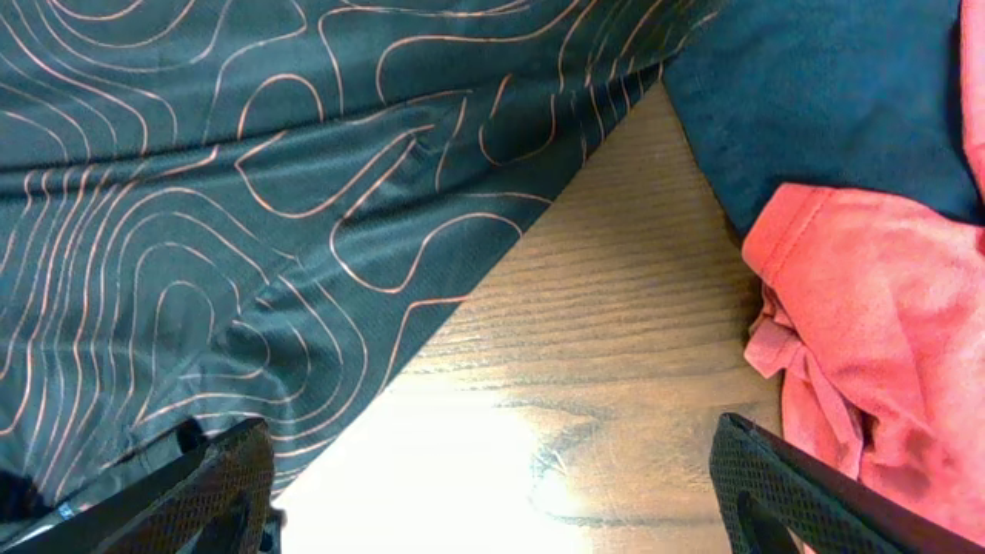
- If the hand keeps moving straight where it points, how far until the fingertips are level with the spot located at (878, 308)? Report lengths in millimetres.
- 102 millimetres
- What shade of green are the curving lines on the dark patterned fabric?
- The curving lines aren't green; they are a pinkish-orange colour.
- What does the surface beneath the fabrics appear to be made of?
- Wood, or a wood-look material
- How far left/right must the TCP travel to sit in line with the navy garment located at (833, 93)? Report lengths in millimetres.
- 158 millimetres to the right
- If the end effector travels 300 millimetres straight along where it's pointed, does it stop short of the navy garment located at (833, 93)? (Y/N)
- N
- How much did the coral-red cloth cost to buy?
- The photo can't tell us what the coral-red cloth cost.
